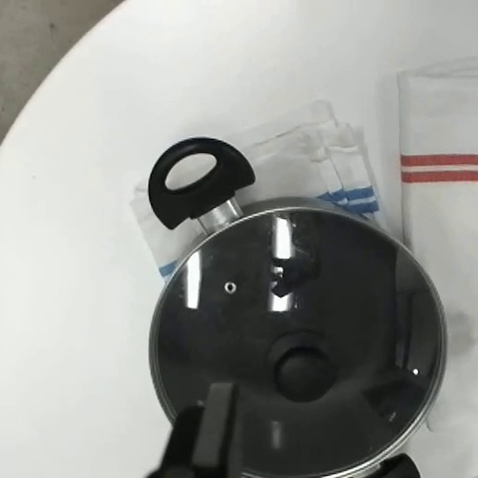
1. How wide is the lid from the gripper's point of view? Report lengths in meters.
The lid is approximately 0.243 metres in width.
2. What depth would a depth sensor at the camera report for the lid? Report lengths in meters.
In camera coordinates, the lid has a depth of 0.540 metres.
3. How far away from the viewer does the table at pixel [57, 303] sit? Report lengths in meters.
The table has a depth from the camera of 0.656 metres.
